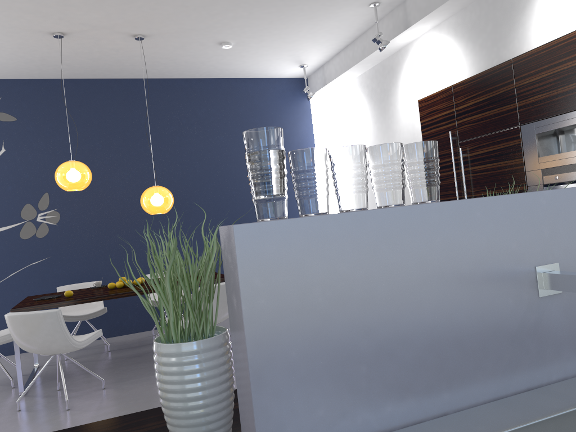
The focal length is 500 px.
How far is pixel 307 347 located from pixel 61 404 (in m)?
4.00

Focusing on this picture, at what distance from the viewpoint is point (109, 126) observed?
268 inches

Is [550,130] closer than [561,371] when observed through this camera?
No

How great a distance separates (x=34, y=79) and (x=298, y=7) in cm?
367

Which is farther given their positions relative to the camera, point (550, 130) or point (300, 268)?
point (550, 130)

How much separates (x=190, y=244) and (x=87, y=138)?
6.55 ft

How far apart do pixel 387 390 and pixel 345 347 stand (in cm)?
11

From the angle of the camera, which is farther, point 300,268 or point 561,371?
point 561,371

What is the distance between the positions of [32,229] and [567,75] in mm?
6147

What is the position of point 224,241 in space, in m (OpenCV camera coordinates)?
(-0.11, 0.04, 0.86)

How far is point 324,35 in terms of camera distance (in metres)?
6.12

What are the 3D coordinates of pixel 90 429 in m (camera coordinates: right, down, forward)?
(-0.47, 0.51, 1.19)

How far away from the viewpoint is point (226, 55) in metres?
6.45

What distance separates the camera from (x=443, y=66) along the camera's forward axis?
5.33 m

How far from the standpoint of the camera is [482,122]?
15.8 ft

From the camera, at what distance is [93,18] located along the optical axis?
4952 mm

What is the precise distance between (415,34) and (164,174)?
3773mm

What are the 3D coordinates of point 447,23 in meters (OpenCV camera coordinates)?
(1.67, -2.01, 5.21)

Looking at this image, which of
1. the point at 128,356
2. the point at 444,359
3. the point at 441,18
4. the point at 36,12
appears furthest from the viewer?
the point at 128,356

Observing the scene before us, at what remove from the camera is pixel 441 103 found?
533cm

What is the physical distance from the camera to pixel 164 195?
17.6 ft

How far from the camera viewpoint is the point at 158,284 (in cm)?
93

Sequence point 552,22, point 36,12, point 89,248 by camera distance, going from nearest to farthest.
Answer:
point 552,22 → point 36,12 → point 89,248
